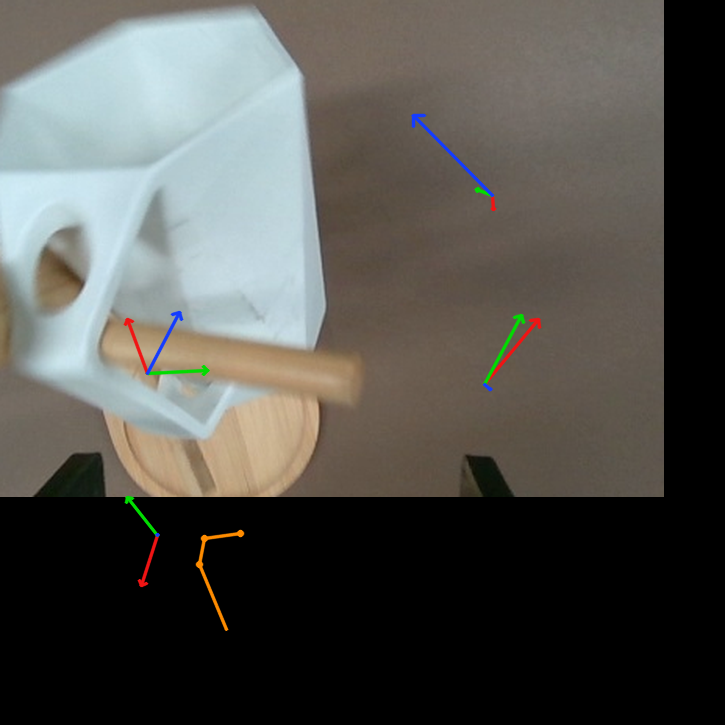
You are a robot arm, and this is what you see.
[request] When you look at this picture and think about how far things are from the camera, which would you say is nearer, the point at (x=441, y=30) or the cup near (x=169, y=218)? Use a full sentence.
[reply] Comparing how far the point at (x=441, y=30) and the cup near (x=169, y=218) are from the camera, the nearer is the cup near (x=169, y=218).
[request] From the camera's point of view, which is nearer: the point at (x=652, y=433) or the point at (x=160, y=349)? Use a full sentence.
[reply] Of the point at (x=652, y=433) and the point at (x=160, y=349), the lower depth value goes to the point at (x=160, y=349).
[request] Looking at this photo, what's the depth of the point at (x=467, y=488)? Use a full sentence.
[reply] The point at (x=467, y=488) sits 14.2 cm from the camera.
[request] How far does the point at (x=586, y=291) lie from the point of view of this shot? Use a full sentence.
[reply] From the lens, the point at (x=586, y=291) is about 41.3 cm away.
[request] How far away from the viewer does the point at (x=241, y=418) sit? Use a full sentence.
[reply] The point at (x=241, y=418) is at a depth of 39.2 cm.
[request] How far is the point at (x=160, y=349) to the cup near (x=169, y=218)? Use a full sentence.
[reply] Taking depth into account, the point at (x=160, y=349) and the cup near (x=169, y=218) are 3.2 cm apart.
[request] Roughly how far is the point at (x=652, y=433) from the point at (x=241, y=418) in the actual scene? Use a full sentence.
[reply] The estimated distance from the point at (x=241, y=418) to the point at (x=652, y=433) is 28.9 cm.
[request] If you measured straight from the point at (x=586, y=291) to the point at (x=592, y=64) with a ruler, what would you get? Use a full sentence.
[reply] A string stretched from the point at (x=586, y=291) to the point at (x=592, y=64) would measure 15.0 cm.
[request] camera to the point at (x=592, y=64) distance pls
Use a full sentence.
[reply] Relative to the camera, the point at (x=592, y=64) sits at a depth of 39.8 cm.
